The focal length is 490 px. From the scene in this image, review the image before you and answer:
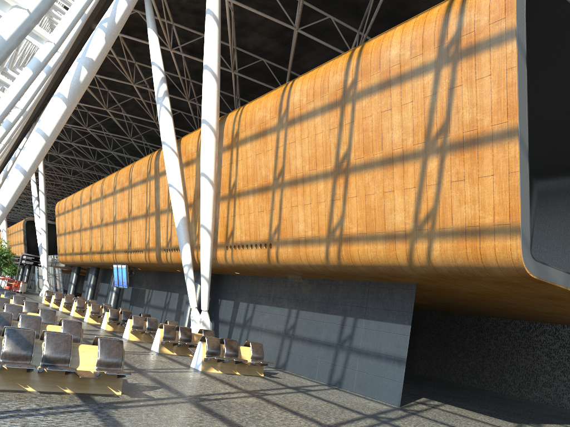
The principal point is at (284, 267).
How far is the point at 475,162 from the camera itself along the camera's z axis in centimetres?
877

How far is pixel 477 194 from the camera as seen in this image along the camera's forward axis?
876cm

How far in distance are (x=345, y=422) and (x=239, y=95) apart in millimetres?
32526

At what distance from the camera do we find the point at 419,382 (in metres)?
19.4

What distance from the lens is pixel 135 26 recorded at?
28.9 m

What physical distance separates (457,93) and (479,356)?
51.9 feet

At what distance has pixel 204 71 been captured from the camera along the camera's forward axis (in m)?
15.7

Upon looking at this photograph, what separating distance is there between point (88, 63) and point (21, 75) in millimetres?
9837

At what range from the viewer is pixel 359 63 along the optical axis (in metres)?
11.0

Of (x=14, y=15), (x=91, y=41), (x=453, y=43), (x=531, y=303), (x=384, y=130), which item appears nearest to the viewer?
(x=14, y=15)

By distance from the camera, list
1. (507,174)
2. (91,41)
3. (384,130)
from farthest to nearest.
(91,41), (384,130), (507,174)

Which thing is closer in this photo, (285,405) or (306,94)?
(285,405)

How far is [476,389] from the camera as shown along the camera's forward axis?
2078 cm

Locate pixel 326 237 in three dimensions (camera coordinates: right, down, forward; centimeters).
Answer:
(104, -73, 1228)

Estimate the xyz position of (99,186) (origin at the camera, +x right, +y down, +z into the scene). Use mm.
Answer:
(-11097, -4813, 29423)

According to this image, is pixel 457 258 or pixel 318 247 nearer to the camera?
pixel 457 258

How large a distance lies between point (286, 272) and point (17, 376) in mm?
8938

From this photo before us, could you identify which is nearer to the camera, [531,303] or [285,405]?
[285,405]

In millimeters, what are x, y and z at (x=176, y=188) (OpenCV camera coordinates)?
(-4101, -2977, 18588)

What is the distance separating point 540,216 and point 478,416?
1026 cm

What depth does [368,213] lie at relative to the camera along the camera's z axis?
1102 centimetres

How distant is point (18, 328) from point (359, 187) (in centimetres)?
740

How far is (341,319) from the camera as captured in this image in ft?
46.3
